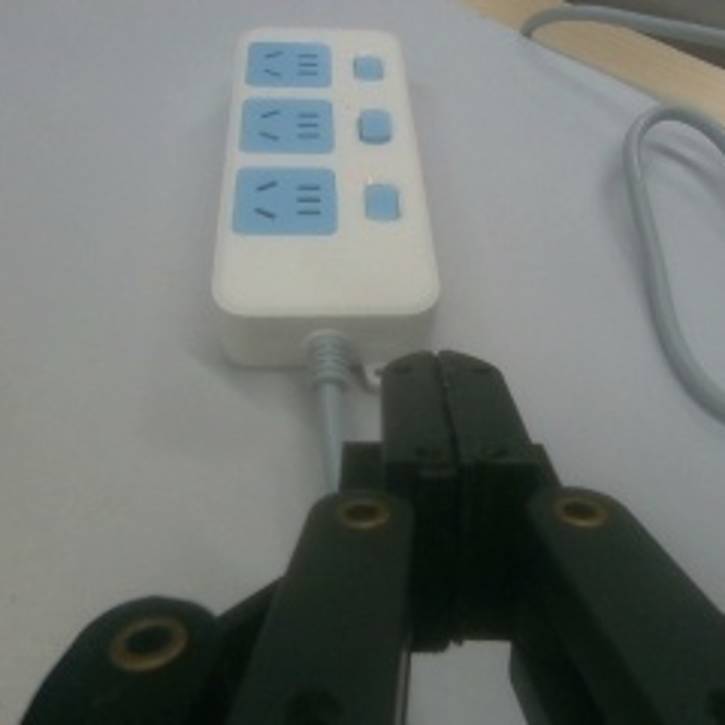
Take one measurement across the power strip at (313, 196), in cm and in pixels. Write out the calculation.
Physical size: about 7.0 cm
Endpoints: (222, 196), (424, 196)
Size in the image = 424 - 222 = 202 px
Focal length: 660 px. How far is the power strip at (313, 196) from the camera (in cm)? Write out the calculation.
Distance from the camera = focal length * physical size / size in the image = 660 * 7.0 / 202 = 22.9 cm
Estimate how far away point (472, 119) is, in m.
0.308
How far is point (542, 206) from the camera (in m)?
0.275
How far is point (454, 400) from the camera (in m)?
0.093
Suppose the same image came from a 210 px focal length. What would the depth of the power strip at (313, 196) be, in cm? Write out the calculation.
Distance from the camera = focal length * physical size / size in the image = 210 * 7.0 / 202 = 7.3 cm
